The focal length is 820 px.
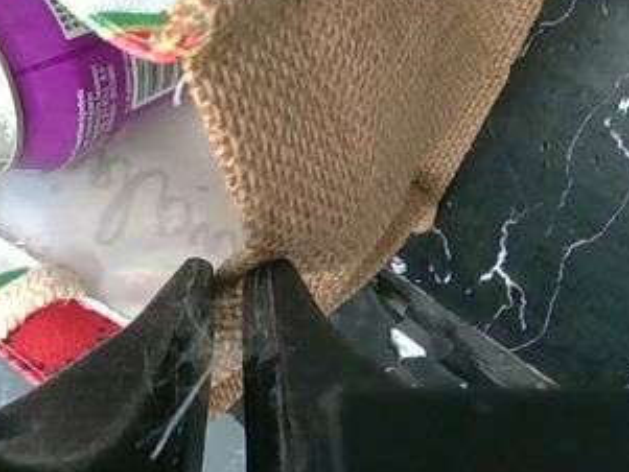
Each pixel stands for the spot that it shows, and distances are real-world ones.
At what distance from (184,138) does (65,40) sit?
6.2cm

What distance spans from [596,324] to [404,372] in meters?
0.091

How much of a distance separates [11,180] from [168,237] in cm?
4.8

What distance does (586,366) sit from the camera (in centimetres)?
28.2

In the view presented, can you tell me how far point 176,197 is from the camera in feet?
0.809

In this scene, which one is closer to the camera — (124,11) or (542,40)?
(124,11)

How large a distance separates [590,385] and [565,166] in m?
0.081

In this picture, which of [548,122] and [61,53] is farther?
[548,122]

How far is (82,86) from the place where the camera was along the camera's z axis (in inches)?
8.21

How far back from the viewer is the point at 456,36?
216 mm

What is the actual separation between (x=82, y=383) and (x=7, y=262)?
0.151 m

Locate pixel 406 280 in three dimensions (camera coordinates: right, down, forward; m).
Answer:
(0.034, 0.016, 0.313)

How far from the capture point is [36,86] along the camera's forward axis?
0.202 meters

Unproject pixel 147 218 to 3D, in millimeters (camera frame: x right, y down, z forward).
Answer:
(-49, -5, 240)

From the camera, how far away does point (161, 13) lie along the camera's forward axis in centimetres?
12.4

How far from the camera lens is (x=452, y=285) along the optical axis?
11.76 inches

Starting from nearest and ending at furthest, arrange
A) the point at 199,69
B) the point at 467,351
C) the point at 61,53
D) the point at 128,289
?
1. the point at 199,69
2. the point at 61,53
3. the point at 128,289
4. the point at 467,351

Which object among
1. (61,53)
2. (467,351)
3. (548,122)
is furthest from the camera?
(467,351)

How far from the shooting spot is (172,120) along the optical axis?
25.9cm

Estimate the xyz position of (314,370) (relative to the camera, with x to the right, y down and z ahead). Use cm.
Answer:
(0.0, 1.5, 9.1)

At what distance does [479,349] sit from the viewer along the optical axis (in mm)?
309

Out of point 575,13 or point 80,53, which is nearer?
point 80,53

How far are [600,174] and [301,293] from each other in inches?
6.09
